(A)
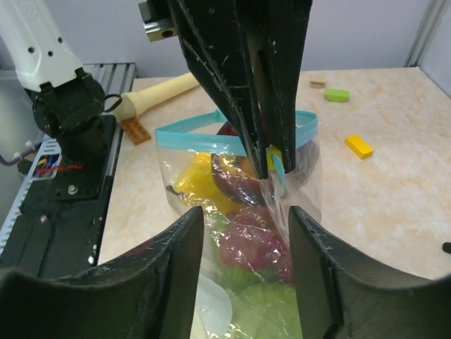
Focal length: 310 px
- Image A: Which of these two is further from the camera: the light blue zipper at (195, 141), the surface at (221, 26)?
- The light blue zipper at (195, 141).
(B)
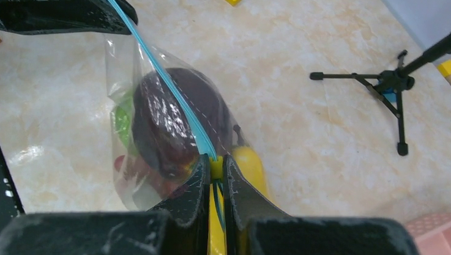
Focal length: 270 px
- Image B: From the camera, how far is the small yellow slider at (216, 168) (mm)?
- 123 mm.
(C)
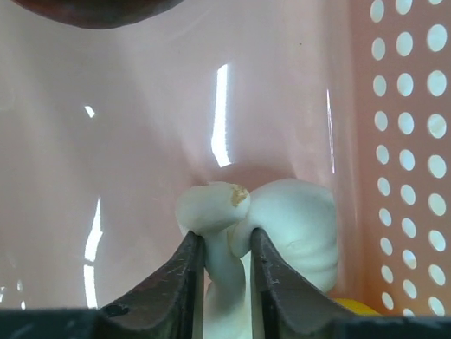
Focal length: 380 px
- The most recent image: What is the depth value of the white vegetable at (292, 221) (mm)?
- 157 mm.
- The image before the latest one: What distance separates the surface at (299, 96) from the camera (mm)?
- 439 mm.
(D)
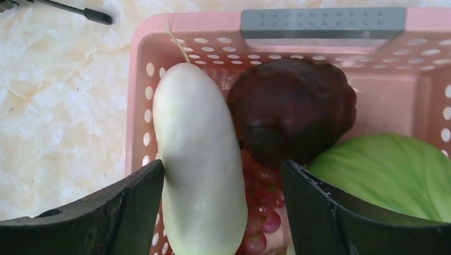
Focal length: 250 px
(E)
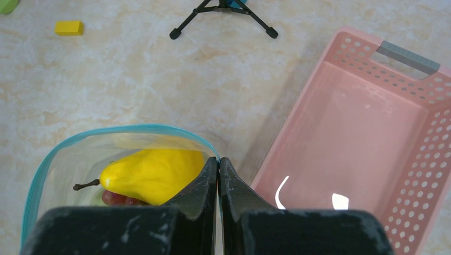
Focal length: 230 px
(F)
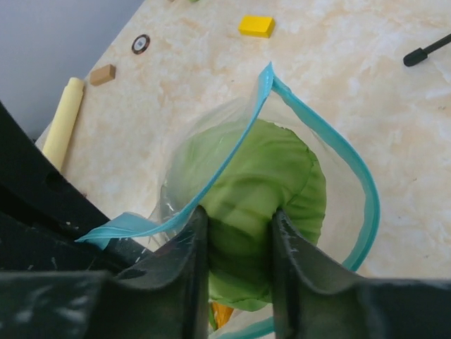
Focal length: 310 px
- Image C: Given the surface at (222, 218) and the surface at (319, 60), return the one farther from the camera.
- The surface at (319, 60).
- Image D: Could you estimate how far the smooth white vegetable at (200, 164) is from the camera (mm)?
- 139 mm.
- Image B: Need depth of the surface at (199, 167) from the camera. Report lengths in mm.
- 120 mm.
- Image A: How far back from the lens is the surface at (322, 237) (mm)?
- 101 mm.
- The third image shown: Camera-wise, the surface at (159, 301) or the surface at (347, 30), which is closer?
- The surface at (159, 301).
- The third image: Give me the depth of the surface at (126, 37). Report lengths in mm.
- 155 mm.
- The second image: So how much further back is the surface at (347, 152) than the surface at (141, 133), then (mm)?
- 244 mm.
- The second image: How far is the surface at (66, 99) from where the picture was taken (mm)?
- 393 mm.
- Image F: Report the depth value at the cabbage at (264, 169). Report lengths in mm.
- 132 mm.
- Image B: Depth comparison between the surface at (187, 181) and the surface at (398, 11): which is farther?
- The surface at (398, 11).
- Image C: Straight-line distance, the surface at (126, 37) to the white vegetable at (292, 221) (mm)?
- 102 mm.
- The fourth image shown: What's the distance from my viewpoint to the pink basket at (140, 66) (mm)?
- 149 mm.
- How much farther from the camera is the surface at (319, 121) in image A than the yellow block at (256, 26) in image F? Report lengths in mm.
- 161 mm.
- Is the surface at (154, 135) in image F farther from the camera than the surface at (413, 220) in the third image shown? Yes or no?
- Yes.
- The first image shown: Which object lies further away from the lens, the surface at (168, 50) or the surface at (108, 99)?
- The surface at (168, 50).
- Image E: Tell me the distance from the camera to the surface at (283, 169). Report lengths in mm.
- 379 mm.
